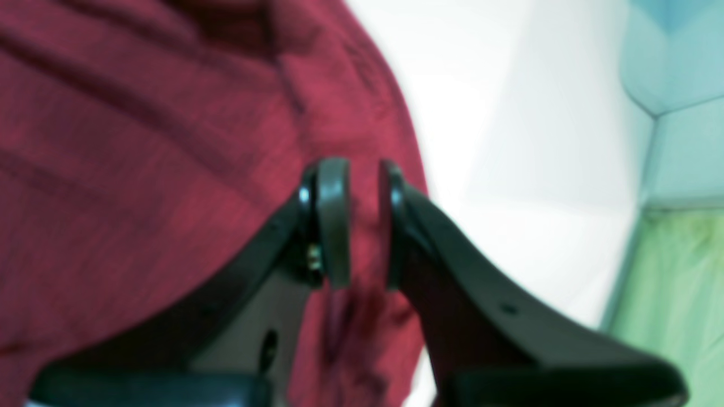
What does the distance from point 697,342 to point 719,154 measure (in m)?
0.202

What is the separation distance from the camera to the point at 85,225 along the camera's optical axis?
0.490 ft

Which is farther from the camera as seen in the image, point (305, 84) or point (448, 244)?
point (305, 84)

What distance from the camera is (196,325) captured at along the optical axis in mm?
52

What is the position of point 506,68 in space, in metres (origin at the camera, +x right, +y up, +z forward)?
(0.118, 0.110, 0.252)

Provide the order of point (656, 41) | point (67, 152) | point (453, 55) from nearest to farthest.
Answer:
point (67, 152), point (453, 55), point (656, 41)

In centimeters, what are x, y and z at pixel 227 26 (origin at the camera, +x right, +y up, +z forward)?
(-7.7, 10.2, 17.8)

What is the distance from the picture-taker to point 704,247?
32.2 centimetres

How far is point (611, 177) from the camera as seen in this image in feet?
0.938

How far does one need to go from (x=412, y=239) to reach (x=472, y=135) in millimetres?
178

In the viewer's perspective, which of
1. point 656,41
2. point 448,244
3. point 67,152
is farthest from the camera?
point 656,41

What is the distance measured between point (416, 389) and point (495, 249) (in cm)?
11.4

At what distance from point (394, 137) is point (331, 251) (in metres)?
0.127

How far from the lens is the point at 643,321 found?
28.0 centimetres

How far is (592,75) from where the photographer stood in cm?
28.7

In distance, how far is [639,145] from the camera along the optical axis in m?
0.302

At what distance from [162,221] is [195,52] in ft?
0.311

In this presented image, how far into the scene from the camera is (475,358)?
0.198 feet

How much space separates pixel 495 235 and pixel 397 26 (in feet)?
0.557

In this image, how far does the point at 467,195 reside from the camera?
23.1 cm

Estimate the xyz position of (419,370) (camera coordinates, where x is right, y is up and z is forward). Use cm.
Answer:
(3.8, -11.1, 20.4)

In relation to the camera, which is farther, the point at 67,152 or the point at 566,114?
the point at 566,114
